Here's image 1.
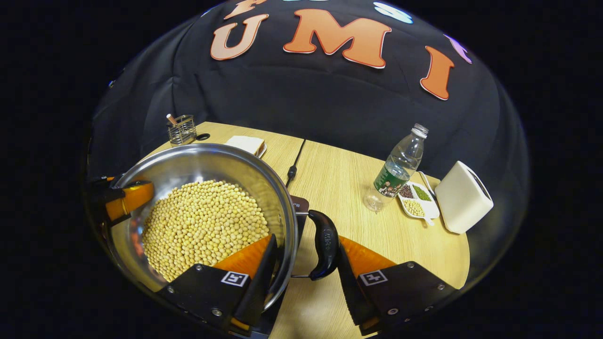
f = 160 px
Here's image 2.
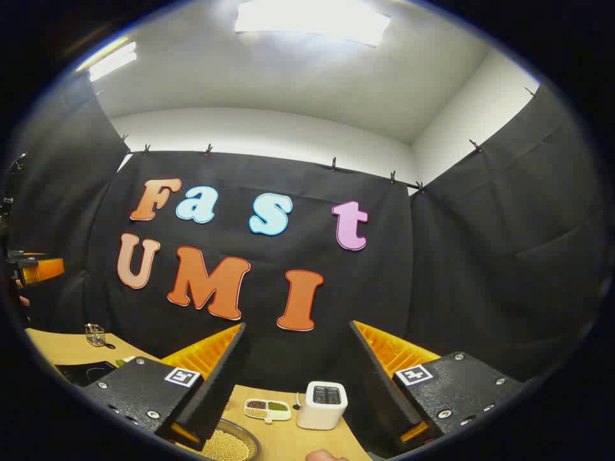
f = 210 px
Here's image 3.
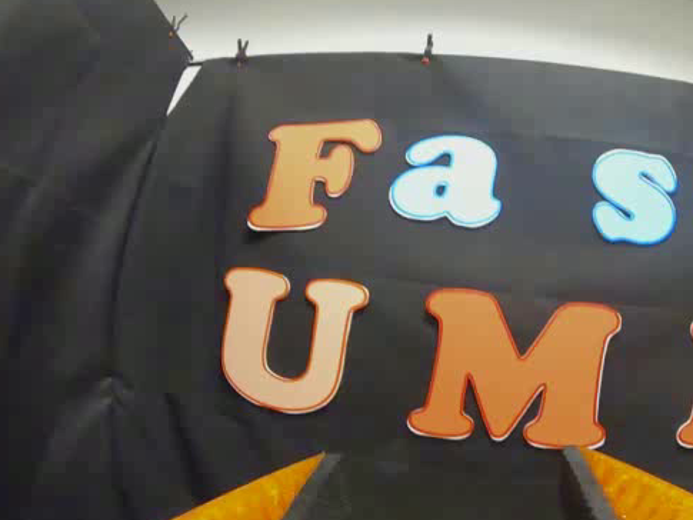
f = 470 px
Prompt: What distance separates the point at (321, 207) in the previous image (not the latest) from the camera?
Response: Approximately 98.3 centimeters

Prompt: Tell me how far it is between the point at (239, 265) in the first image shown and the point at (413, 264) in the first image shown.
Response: Approximately 12.0 centimeters

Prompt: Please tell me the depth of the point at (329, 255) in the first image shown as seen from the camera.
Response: Approximately 11.3 centimeters

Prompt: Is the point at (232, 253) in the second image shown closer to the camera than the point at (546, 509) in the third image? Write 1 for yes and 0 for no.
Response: 0

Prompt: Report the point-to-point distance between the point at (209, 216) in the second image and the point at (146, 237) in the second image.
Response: Approximately 36.3 centimeters

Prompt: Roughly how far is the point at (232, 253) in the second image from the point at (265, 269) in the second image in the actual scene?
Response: Approximately 16.1 centimeters

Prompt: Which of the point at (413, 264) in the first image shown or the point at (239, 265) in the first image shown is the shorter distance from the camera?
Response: The point at (413, 264) in the first image shown

